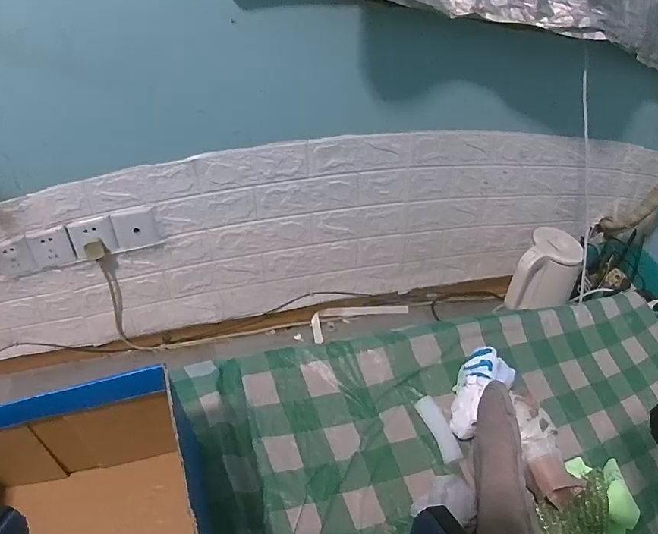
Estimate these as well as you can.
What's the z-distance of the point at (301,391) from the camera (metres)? 0.419m
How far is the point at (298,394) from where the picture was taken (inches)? 16.4in
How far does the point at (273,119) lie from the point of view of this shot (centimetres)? 76.2cm
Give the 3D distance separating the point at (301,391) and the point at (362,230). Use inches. 22.2in
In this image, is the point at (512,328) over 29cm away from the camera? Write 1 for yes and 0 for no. 1
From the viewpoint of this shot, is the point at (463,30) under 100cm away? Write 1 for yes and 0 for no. 1
